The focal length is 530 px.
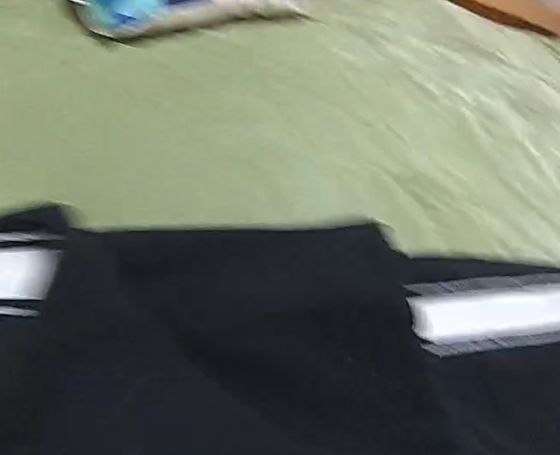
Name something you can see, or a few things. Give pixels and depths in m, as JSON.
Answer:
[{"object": "black pants", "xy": [317, 385], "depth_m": 0.258}]

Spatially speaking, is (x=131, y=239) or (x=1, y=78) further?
(x=1, y=78)

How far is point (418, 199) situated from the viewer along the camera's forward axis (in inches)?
18.72

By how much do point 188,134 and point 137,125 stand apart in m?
0.047

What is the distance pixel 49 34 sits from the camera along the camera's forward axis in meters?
0.596

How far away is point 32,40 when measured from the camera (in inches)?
22.80

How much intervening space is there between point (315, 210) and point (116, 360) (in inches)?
8.69

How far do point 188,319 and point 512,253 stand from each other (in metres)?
0.316

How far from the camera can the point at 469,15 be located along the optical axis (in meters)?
1.184

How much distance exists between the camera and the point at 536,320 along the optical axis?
0.343 m

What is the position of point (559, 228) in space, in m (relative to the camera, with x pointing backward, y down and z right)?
(-0.513, -0.009, 0.297)

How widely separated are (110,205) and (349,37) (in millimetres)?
563

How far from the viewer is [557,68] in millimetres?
1135

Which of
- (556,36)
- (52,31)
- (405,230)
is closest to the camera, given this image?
(405,230)

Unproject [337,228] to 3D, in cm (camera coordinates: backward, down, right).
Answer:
(-37.4, 0.0, 4.1)

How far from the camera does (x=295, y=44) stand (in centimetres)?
71.6

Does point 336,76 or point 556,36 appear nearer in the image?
point 336,76

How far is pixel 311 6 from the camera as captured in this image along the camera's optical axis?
34.26 inches
